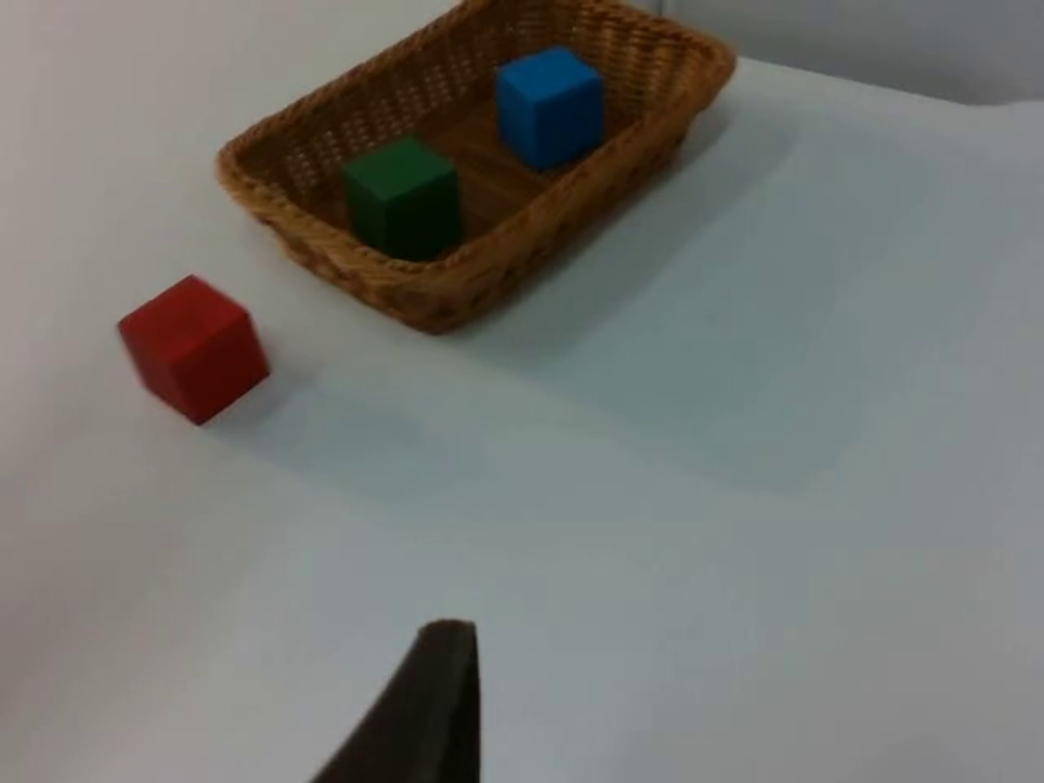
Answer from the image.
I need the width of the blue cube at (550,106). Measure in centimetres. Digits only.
7
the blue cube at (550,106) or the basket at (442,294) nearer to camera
basket
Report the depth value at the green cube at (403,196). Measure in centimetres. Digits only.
55
